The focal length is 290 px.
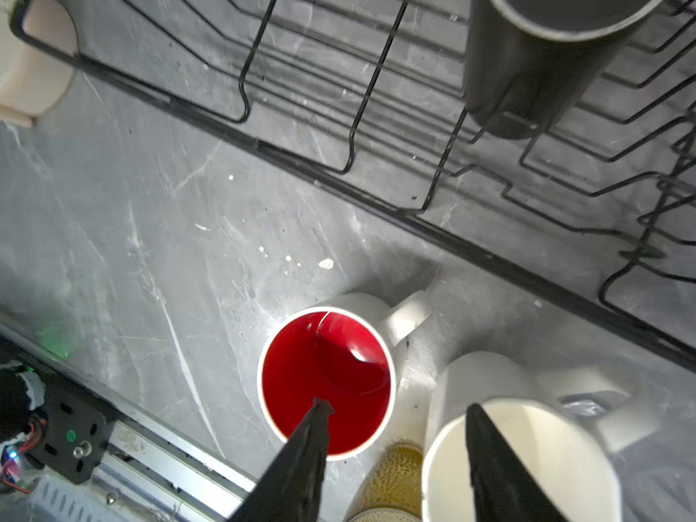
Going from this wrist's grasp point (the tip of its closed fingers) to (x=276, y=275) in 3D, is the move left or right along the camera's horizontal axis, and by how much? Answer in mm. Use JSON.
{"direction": "left", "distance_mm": 75}

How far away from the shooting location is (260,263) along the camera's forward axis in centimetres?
28.2

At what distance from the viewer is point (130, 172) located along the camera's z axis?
0.32 metres

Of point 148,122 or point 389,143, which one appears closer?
point 389,143

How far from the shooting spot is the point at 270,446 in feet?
0.92

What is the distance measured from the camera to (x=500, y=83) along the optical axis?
0.460 feet

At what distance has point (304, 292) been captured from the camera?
0.27 metres

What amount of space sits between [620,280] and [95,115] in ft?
1.64

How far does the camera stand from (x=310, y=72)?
26.5 centimetres

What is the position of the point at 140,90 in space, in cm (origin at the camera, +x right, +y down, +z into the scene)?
(-20.0, -15.8, 31.9)

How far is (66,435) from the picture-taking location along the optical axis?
0.32 meters

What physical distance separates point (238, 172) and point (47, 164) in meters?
0.22

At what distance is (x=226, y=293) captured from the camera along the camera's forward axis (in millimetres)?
292

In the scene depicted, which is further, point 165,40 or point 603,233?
point 165,40

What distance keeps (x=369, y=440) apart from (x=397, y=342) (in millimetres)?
54

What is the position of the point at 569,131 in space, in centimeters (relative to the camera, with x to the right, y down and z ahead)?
(17.3, -9.5, 20.2)

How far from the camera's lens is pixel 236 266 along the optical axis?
28.9cm

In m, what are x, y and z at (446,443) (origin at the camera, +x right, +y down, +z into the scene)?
(0.046, 0.079, 0.133)

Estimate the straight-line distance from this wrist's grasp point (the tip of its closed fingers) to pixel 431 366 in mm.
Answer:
157

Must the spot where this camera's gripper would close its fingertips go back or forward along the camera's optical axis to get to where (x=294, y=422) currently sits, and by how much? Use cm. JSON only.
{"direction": "forward", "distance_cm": 10.7}

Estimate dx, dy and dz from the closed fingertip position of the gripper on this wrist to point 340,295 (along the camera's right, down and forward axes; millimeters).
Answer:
(-18, -22, 139)

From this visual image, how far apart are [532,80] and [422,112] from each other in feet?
0.39

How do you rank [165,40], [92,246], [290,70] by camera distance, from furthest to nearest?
[92,246]
[165,40]
[290,70]

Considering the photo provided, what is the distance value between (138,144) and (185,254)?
0.11 m

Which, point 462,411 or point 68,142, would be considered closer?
point 462,411

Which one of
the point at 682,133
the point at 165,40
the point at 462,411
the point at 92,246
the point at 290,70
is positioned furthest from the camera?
the point at 92,246

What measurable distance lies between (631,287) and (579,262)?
0.134 feet
